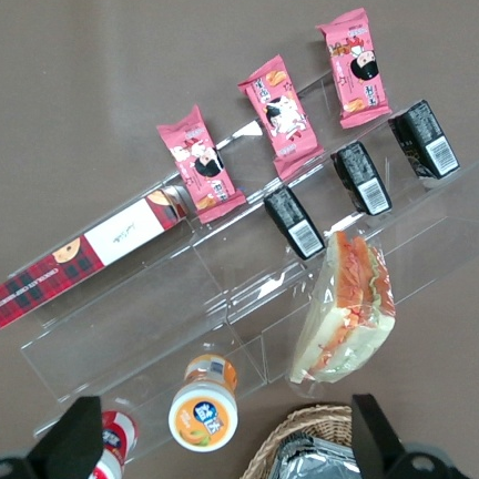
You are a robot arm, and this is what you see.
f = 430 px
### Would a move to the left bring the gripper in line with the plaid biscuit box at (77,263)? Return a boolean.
True

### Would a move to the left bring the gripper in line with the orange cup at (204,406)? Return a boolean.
True

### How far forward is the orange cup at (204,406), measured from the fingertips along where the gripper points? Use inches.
6.9 in.

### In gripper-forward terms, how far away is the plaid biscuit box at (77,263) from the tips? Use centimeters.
29.0 cm.

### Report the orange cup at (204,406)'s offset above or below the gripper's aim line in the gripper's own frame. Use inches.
Down: 3.7 in.

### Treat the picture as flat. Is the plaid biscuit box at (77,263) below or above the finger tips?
Above.

